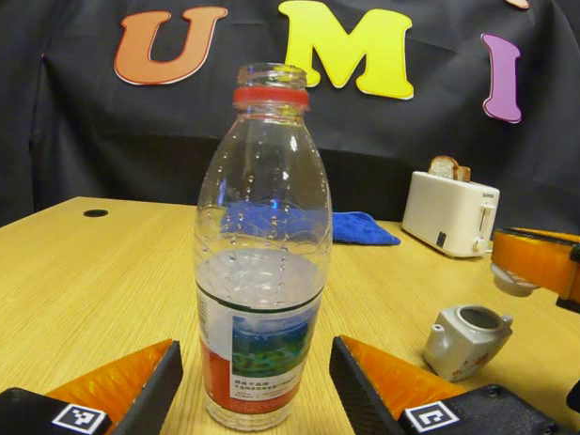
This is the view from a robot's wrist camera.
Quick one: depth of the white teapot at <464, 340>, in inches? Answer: 6.7 inches
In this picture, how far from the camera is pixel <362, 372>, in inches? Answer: 4.3 inches
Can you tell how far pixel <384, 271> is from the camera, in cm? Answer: 40.5 centimeters
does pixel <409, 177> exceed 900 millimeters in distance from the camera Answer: no
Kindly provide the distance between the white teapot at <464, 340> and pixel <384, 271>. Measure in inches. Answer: 9.3 inches
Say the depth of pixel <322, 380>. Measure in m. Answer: 0.189 meters
